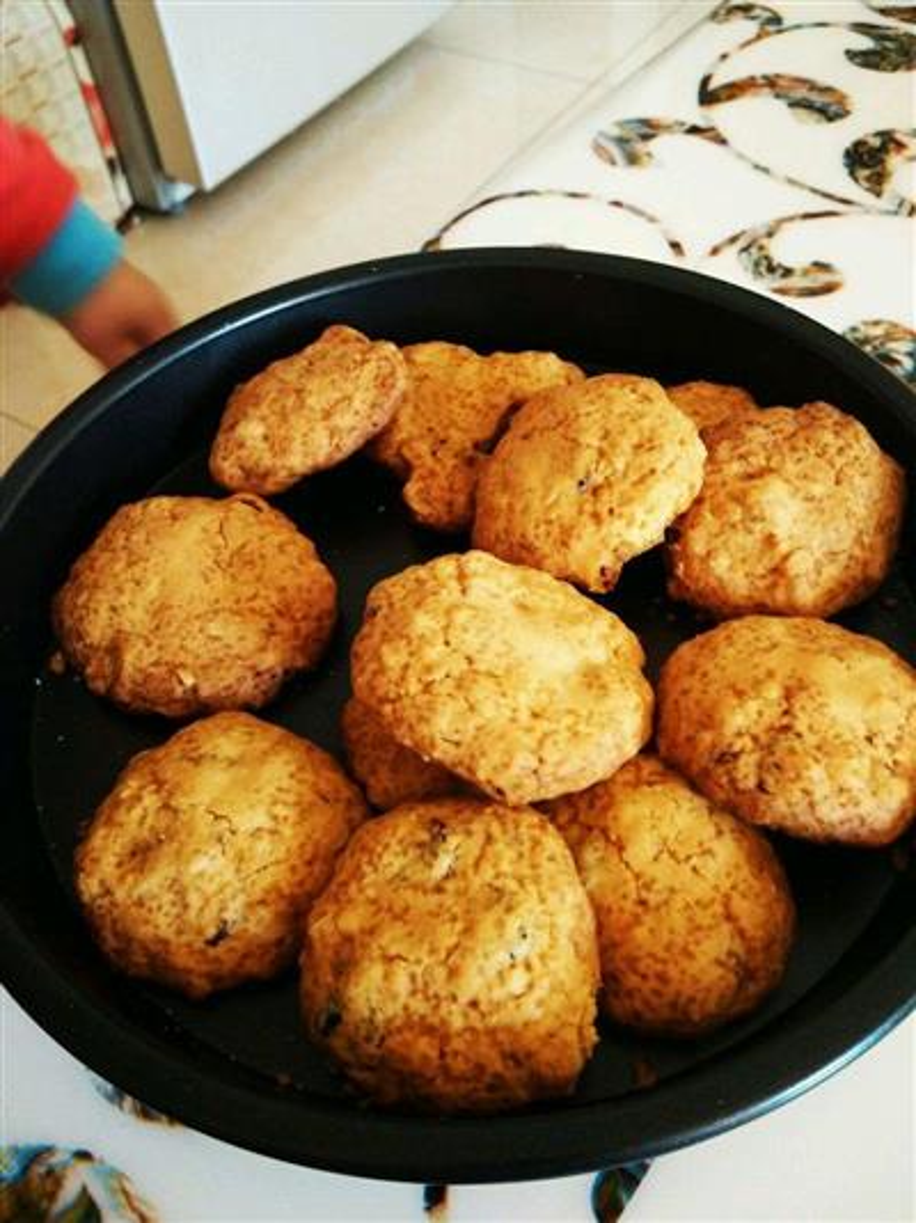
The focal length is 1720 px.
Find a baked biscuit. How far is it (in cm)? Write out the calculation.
Location: (454, 960)
Opposite edges: (440, 802), (468, 1109)
Apparent size = sqrt((468 - 440)^2 + (1109 - 802)^2) = 308 px
Real size ≈ 7.0 cm
Depth = focal length * real size / apparent size = 1720 * 7.0 / 308 = 39.1 cm
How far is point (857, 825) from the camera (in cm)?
40.8
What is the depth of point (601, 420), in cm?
45.9
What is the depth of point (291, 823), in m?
0.422
